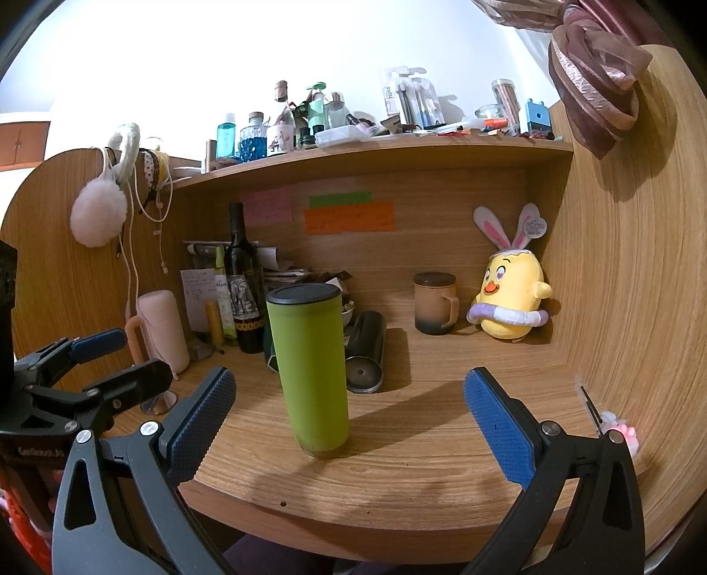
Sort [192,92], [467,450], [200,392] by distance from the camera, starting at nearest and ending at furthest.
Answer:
[200,392]
[467,450]
[192,92]

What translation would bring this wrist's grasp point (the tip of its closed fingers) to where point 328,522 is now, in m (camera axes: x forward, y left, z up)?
(0.047, 0.018, -0.162)

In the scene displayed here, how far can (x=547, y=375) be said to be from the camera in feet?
1.10

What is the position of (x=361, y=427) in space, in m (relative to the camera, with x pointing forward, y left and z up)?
(0.307, -0.016, -0.163)

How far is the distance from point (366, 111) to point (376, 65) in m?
0.14

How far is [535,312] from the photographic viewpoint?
0.40 m

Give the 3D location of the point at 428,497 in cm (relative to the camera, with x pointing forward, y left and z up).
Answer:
(19.2, -7.4, -18.7)

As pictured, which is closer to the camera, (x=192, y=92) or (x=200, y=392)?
(x=200, y=392)

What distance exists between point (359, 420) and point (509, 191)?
1.809 ft

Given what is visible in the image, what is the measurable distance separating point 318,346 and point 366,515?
0.16 meters

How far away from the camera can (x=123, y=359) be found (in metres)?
0.38

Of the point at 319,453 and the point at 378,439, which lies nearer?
the point at 319,453

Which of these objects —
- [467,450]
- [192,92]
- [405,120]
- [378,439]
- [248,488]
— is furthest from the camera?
[192,92]

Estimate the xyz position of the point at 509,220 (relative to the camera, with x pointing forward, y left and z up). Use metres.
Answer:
(0.522, -0.363, 0.164)

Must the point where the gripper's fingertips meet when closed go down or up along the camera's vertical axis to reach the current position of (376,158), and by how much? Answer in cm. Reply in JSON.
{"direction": "up", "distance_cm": 25.7}

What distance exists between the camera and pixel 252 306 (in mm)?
500

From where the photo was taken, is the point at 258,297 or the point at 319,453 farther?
the point at 258,297

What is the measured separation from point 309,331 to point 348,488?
161 mm

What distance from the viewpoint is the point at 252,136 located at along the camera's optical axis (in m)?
0.42

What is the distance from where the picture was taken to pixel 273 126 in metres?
0.40

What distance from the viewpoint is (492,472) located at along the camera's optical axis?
0.20 m

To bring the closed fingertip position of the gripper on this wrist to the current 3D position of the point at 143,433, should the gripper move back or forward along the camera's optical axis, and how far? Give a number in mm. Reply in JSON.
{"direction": "back", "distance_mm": 70}

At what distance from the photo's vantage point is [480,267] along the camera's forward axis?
569mm

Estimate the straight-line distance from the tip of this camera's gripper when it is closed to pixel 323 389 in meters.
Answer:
0.12

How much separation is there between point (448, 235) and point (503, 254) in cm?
14.2

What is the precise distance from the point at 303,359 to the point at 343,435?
104 millimetres

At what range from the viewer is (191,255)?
22.38 inches
